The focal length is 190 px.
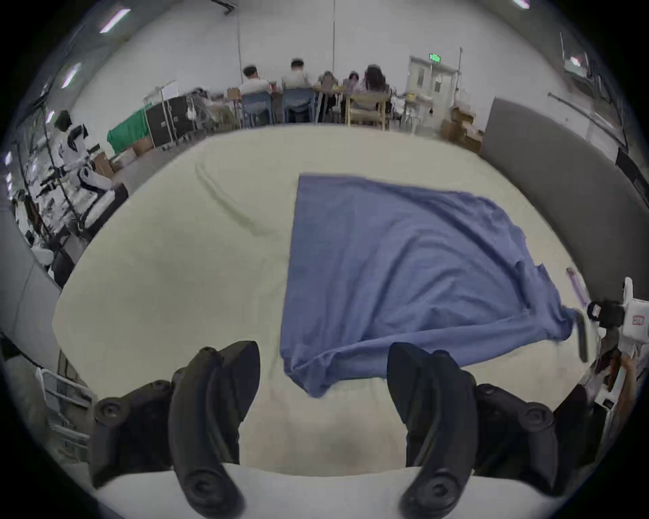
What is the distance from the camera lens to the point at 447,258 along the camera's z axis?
31.8 cm

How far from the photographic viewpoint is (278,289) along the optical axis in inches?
11.06

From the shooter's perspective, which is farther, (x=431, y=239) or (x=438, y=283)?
(x=431, y=239)

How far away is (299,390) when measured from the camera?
0.634ft

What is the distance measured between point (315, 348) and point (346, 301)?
0.262ft

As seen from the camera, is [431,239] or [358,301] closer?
[358,301]

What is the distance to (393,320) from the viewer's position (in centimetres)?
24.7

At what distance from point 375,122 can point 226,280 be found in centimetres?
318.6

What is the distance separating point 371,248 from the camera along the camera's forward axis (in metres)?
0.329

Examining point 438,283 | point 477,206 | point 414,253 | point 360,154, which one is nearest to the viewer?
point 438,283

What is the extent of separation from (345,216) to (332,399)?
1.070ft

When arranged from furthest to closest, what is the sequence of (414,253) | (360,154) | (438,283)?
1. (360,154)
2. (414,253)
3. (438,283)

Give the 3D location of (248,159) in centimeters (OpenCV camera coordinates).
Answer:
(-28.5, -37.7, 62.3)

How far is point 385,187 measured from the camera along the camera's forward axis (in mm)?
470

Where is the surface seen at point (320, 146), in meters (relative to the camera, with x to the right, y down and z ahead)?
(-0.017, -0.468, 0.703)

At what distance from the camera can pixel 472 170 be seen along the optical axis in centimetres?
69.5

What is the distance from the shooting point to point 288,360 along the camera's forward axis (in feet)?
0.712

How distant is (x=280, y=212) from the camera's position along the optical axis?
401mm

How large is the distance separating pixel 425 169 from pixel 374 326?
635 millimetres

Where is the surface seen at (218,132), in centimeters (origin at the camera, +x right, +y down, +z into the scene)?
(-217.2, -261.9, 297.4)

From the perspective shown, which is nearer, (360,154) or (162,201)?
(162,201)

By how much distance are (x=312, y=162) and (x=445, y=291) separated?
54.4 cm

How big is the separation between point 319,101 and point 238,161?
2.947 m
